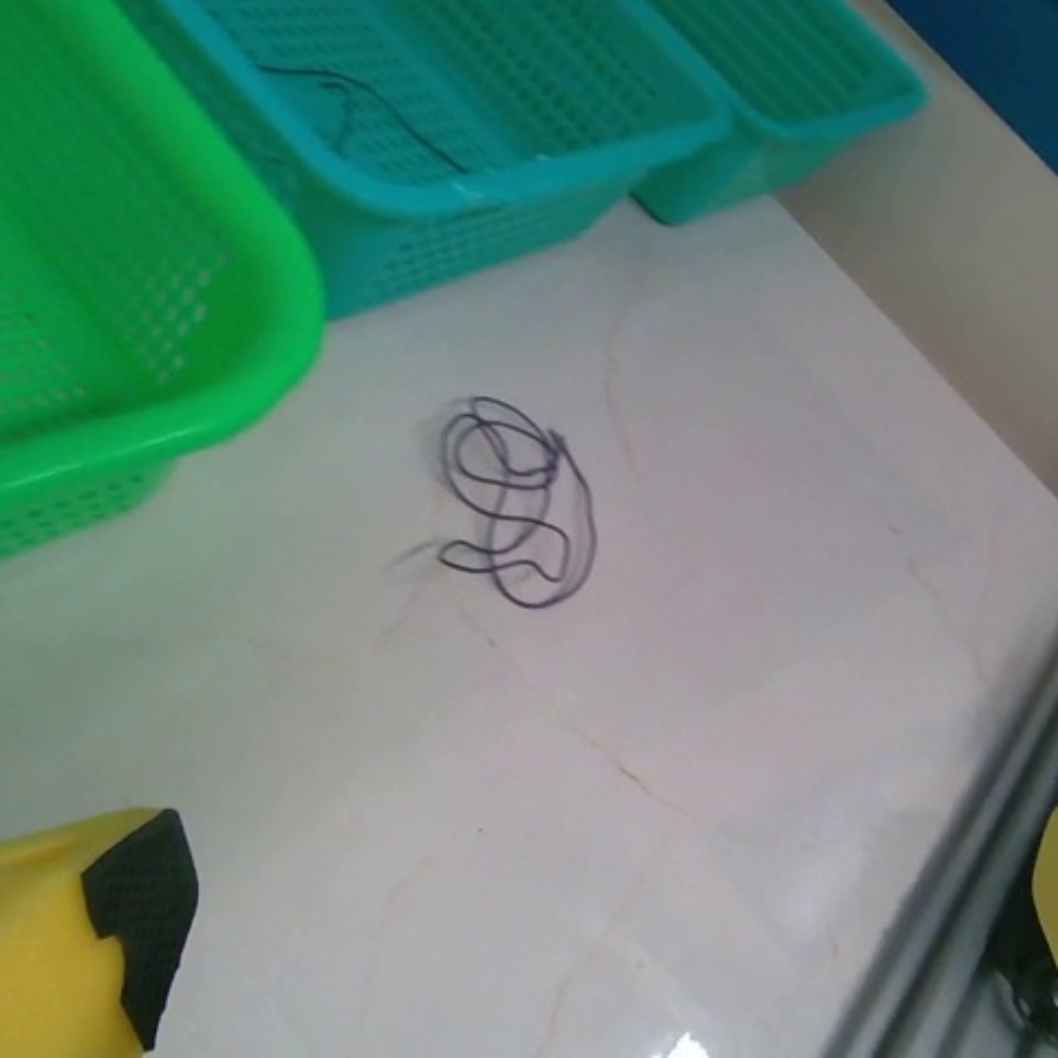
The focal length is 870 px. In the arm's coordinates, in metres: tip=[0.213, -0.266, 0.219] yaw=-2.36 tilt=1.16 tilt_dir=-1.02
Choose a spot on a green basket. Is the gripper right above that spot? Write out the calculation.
Green basket: pixel (109, 298)
Where the gripper would land: (271, 1055)
Error right in the picture ~ -0.113 m
Error up in the picture ~ 0.226 m
Picture right, in the arm's axes = (cos(yaw), sin(yaw)) = (cos(-2.36), sin(-2.36)) = (-0.710, -0.704)
Picture up, in the arm's axes = (-sin(yaw), cos(yaw)) = (0.704, -0.710)
Move = error right * picture right + error up * picture up = -0.113 * (-0.710, -0.704) + 0.226 * (0.704, -0.710) = (0.239, -0.081) m
Target = tip + move = (0.213, -0.266) + (0.239, -0.081) = (0.452, -0.347) m
Length of the move = sqrt(0.239**2 + (-0.081)**2) = 0.252 m
Lined up (within 0.02 m)? 0.252 >= 0.02, so no
